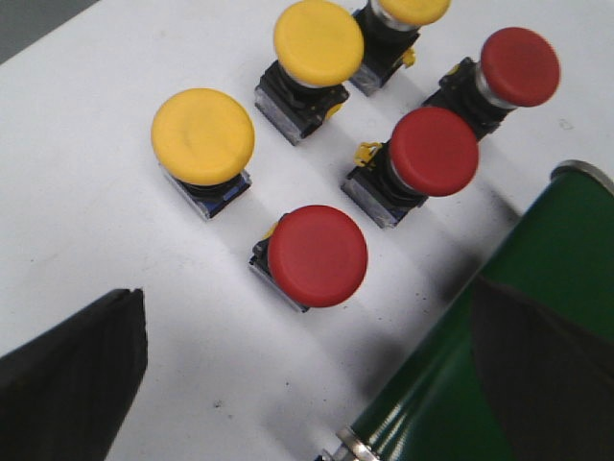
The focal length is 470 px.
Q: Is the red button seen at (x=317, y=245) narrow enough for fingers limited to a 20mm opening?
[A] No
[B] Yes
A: [A] No
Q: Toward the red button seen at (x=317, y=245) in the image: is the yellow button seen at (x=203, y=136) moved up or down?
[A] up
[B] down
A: [B] down
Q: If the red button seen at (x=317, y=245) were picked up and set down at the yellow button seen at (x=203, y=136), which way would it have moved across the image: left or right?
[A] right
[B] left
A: [B] left
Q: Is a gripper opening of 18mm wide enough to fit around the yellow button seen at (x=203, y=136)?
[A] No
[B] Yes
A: [A] No
